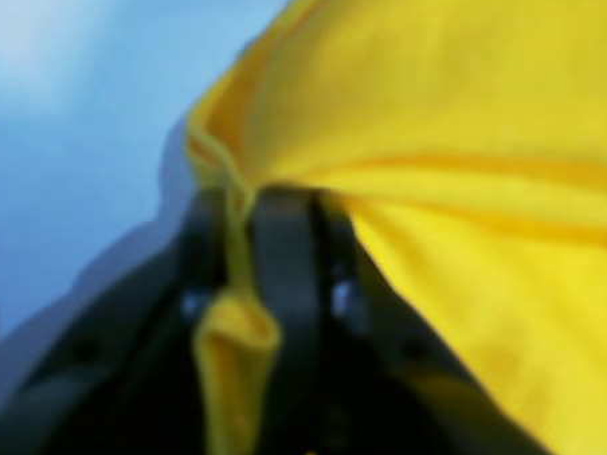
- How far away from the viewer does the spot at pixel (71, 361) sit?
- 8.3 centimeters.
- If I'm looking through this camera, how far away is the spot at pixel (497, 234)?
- Depth: 13.7 centimeters.
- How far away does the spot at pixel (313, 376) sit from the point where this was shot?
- 9.3 centimeters or so.
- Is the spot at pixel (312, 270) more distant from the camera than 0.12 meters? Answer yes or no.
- No
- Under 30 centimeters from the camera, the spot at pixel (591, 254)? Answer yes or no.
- Yes
